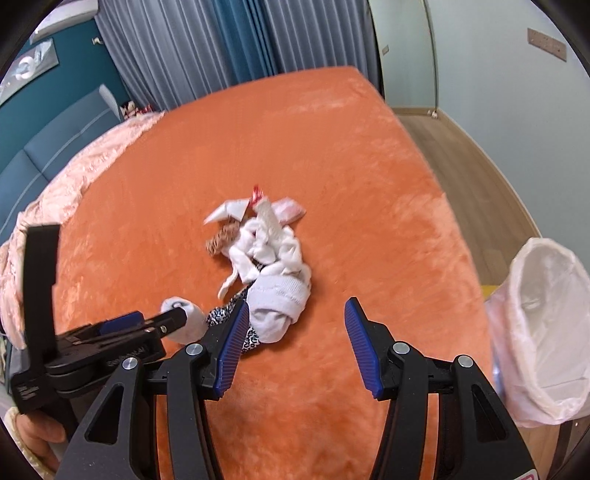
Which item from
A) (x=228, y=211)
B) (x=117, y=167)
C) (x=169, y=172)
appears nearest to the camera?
(x=228, y=211)

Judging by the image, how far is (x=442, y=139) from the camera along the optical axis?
1204mm

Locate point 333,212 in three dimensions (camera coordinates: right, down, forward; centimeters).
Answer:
(5.2, -4.9, 31.8)

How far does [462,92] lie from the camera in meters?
0.961

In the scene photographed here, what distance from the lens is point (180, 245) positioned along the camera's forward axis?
0.353 meters

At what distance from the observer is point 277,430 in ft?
0.535

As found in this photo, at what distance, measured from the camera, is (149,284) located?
0.315m

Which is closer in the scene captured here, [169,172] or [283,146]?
[283,146]

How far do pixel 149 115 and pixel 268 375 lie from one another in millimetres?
1942

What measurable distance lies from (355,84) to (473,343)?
93.3cm

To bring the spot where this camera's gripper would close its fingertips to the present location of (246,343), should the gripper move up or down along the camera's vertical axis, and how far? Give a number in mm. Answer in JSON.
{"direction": "down", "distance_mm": 59}

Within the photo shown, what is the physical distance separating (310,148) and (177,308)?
15.61 inches

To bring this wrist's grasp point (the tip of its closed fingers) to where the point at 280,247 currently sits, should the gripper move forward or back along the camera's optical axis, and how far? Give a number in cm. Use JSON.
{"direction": "forward", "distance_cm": 9.3}

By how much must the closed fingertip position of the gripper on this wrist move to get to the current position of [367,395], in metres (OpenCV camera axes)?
(0.063, 0.096, 0.039)

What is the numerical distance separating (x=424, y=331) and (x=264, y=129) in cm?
59.3

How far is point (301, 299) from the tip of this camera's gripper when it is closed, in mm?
91

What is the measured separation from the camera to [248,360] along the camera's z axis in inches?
8.47

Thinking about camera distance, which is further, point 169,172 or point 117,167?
point 117,167

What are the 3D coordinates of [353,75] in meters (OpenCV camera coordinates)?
(0.274, -0.815, 0.834)

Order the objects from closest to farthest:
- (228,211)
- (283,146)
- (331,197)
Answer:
1. (228,211)
2. (331,197)
3. (283,146)

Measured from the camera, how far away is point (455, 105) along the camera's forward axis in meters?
1.115

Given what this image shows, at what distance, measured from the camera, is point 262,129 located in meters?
0.564

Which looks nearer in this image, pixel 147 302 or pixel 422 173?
pixel 147 302

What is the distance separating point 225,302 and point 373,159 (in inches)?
13.34

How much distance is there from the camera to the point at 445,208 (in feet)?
0.948

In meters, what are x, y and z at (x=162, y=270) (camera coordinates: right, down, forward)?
(-0.217, 0.037, 0.327)

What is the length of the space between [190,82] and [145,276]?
79.81 inches
